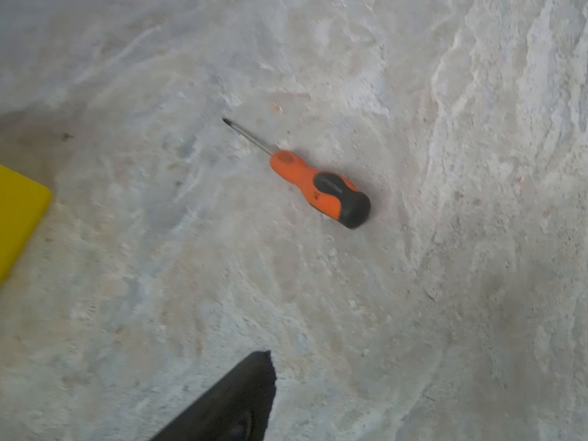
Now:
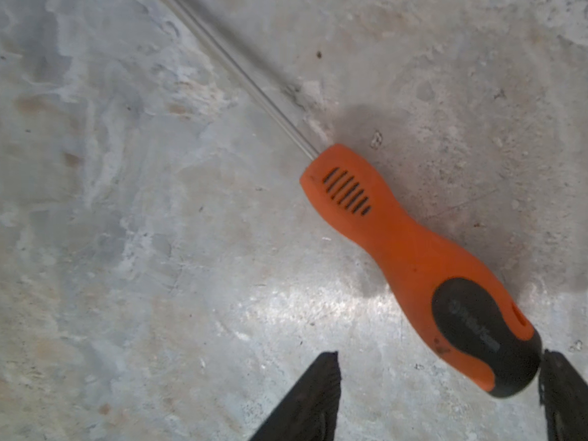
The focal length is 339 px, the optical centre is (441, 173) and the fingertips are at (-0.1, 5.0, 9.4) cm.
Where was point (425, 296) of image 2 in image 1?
[311, 178]
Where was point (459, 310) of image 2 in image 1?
[325, 180]
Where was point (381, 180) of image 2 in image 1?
[305, 160]
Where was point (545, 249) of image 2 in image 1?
[379, 182]
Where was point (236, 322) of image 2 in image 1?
[224, 248]
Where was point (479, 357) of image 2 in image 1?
[331, 194]
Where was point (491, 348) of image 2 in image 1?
[338, 191]
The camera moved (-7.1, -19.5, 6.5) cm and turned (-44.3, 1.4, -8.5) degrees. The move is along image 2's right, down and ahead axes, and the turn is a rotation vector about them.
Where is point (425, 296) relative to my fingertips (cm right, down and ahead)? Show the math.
Match in image 1: (311, 178)
Lens distortion: small
Without the rotation = (311, 178) rotated by (44.3, -1.4, 8.5) degrees = (271, -184)
Shift in y = -184 - 296 = -480 px
Pixels from centre = -184 - 173 = -357 px
Depth = (focal length × move down - pixels from centre × move ahead) / shift = (339 × (-19.5) - (-357) × 6.5) / (-480) = (-6610.5 - (-2320.5)) / (-480) = -4290 / (-480) = 8.9 cm
Right of the camera ≈ -0.4 cm
Down from the camera ≈ 3.0 cm
From the fingertips = (right, down, depth) - fingertips = (-0.4, 3.0, 8.9) - (-0.1, 5.0, 9.4) = (-0.3, -2.0, -0.5) cm
Would the fingertips close on that exact spot? no
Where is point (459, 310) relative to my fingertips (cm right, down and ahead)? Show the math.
Match in image 1: (325, 180)
Lens distortion: small
Without the rotation = (325, 180) rotated by (44.3, -1.4, 8.5) degrees = (292, -176)
Shift in y = -176 - 310 = -486 px
Pixels from centre = -176 - 173 = -349 px
Depth = (focal length × move down - pixels from centre × move ahead) / shift = (339 × (-19.5) - (-349) × 6.5) / (-486) = (-6610.5 - (-2268.5)) / (-486) = -4342 / (-486) = 8.9 cm
Right of the camera ≈ 0.5 cm
Down from the camera ≈ 3.4 cm
From the fingertips = (right, down, depth) - fingertips = (0.5, 3.4, 8.9) - (-0.1, 5.0, 9.4) = (0.6, -1.6, -0.5) cm
Would the fingertips close on that exact spot? maybe
